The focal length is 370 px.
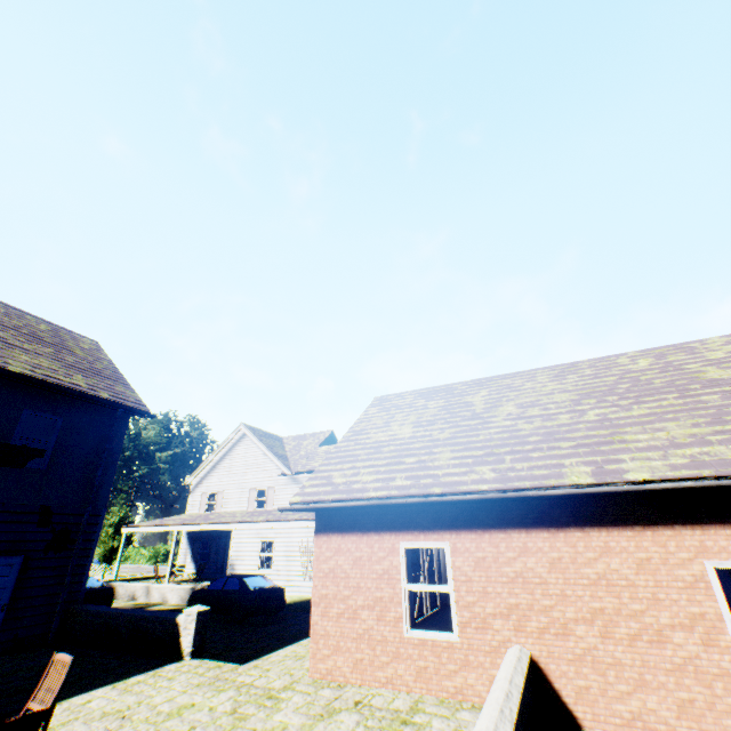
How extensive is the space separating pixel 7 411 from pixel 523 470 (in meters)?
13.6

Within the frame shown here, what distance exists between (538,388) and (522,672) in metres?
7.51

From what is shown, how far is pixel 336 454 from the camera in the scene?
1066cm

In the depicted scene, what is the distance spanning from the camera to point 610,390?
375 inches

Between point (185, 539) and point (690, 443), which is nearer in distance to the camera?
point (690, 443)

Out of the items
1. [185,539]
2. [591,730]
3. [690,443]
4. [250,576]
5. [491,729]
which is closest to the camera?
[491,729]

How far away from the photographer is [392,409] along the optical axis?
13.0 meters

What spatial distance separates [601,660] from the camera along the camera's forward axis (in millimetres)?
5633

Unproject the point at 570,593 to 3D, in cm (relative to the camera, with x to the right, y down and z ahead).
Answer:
(342, 380, 609)

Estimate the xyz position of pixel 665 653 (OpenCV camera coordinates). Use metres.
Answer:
(4.41, 4.24, 5.38)

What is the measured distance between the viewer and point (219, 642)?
1187 centimetres

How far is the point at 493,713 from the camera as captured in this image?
12.4 feet

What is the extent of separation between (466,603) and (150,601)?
21041 millimetres

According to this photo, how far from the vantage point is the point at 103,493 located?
39.9 ft

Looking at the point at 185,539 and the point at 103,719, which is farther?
the point at 185,539

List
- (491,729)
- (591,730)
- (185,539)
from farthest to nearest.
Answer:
(185,539), (591,730), (491,729)

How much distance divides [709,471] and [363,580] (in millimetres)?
6417

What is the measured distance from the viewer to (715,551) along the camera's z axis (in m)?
5.55

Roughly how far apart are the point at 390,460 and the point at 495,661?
4330mm

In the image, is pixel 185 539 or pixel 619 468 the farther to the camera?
pixel 185 539

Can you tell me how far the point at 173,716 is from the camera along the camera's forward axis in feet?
18.9

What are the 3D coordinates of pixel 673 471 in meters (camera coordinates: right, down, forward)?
(5.07, 1.74, 6.02)

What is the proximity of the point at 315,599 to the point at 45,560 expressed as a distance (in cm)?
851
